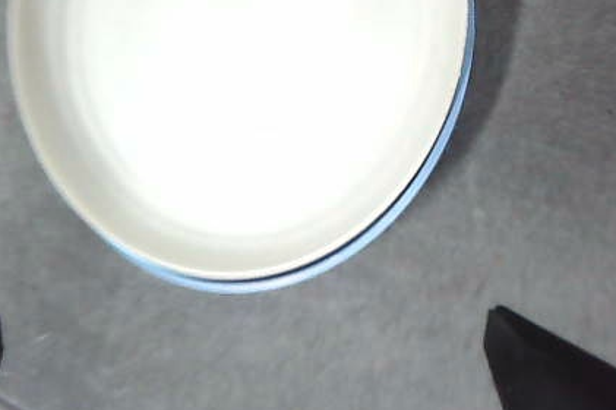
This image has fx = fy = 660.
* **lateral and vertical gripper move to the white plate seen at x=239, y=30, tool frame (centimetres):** left by 0.2; up by 2.5
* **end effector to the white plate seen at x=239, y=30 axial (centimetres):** 18.8
